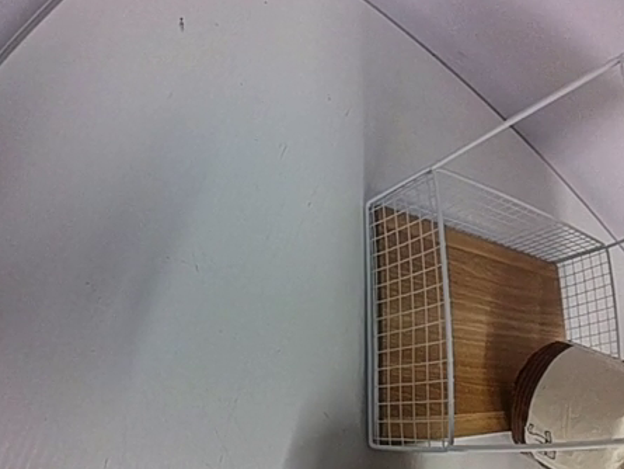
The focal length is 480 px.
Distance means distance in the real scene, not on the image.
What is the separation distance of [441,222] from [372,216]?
85mm

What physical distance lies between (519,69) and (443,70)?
0.105 metres

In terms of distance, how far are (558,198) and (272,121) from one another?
1.459 ft

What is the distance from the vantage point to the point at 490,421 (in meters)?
0.391

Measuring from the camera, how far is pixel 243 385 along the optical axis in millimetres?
296

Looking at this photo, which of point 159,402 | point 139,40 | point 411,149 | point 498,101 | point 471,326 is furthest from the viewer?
point 498,101

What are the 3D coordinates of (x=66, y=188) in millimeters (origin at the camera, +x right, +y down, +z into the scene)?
(-154, -31, 274)

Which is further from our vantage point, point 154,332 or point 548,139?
point 548,139

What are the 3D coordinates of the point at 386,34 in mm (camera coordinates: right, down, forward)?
(82, -223, 498)

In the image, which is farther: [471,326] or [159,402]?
[471,326]

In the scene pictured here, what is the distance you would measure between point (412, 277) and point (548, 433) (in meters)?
0.179

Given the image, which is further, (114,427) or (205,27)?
(205,27)

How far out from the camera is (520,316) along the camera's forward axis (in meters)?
0.458

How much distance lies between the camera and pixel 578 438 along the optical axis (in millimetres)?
315

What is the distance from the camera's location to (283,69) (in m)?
0.401

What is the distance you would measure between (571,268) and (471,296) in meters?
0.249

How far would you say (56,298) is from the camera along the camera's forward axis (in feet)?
0.825

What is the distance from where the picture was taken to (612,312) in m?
0.613

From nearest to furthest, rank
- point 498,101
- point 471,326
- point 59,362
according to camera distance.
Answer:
point 59,362
point 471,326
point 498,101

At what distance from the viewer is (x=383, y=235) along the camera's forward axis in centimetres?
38.6

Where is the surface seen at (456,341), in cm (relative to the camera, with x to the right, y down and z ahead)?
(12.6, 9.2, 39.4)

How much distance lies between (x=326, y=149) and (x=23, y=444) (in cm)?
31.3

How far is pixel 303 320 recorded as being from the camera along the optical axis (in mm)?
336
